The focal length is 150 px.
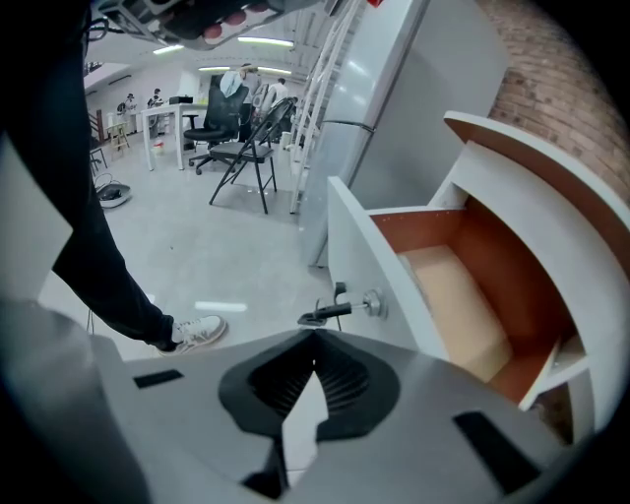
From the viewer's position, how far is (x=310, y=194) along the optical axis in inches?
31.89

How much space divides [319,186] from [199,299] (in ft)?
2.457

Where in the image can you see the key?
[340,310]

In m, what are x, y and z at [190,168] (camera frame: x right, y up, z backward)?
(-1.553, 1.036, -1.383)

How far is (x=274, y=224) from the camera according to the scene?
101.0 centimetres

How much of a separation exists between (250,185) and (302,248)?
3.150 feet

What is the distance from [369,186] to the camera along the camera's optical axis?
1.664 ft

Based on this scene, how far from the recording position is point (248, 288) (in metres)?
0.641

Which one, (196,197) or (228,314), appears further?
(196,197)

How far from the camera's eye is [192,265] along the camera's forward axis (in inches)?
24.57

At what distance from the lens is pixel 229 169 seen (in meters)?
0.832

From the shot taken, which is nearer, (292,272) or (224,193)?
(292,272)

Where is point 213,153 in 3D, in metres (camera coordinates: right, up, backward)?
(-0.676, 0.655, -0.762)

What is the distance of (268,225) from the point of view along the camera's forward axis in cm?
98.4

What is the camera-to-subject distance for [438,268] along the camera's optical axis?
237 millimetres

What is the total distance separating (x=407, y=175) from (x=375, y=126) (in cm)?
23.6

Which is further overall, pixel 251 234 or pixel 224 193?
pixel 224 193

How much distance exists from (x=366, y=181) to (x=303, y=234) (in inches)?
20.04
